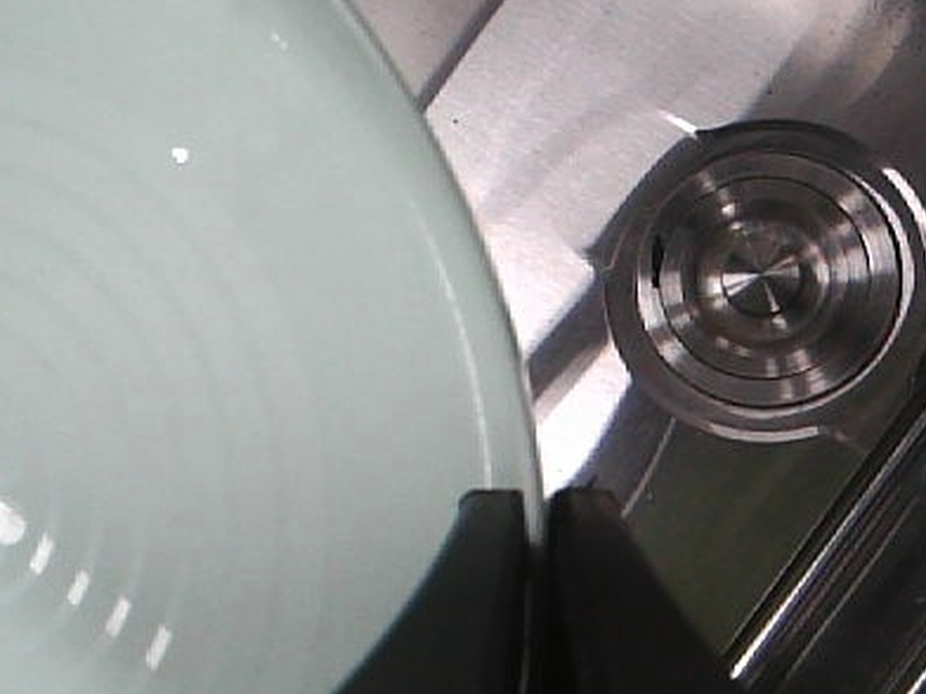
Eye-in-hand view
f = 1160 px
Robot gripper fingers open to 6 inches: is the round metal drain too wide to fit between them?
no
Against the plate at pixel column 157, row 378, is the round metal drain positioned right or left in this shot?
right
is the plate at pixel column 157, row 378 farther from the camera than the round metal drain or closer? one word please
closer
